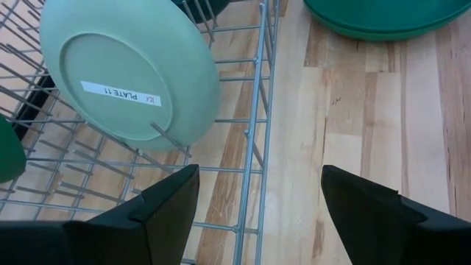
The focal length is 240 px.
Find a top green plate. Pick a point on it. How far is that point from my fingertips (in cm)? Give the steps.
Where the fingertips would meet: pixel (260, 176), depth ≈ 11.0 cm
Top green plate: pixel (129, 62), depth ≈ 20.8 cm
Forward = object depth − fingertip depth = 20.8 − 11.0 = 9.8 cm
Right of the fingertips ≈ -10.5 cm
Down from the fingertips ≈ -8.2 cm
Distance = √(forward² + right² + down²) = √(9.8² + (-10.5)² + (-8.2)²) = 16.5 cm
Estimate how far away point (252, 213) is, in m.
0.299
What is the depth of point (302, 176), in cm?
30.3
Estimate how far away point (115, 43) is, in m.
0.200
